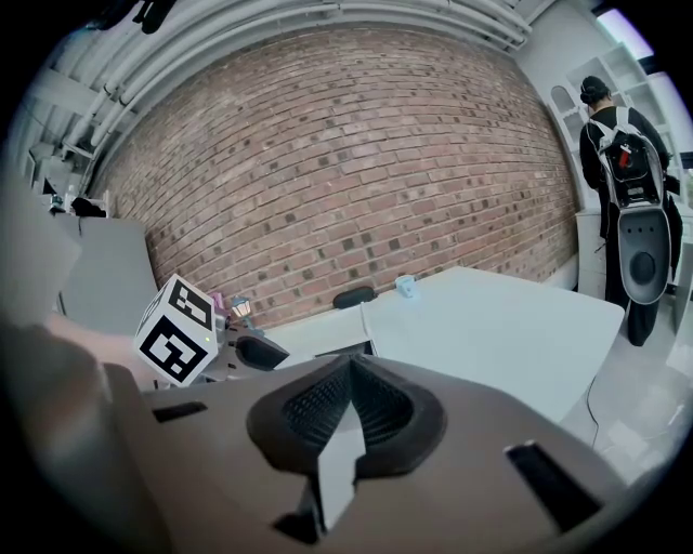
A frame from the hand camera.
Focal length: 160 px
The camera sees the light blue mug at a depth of 22 inches.
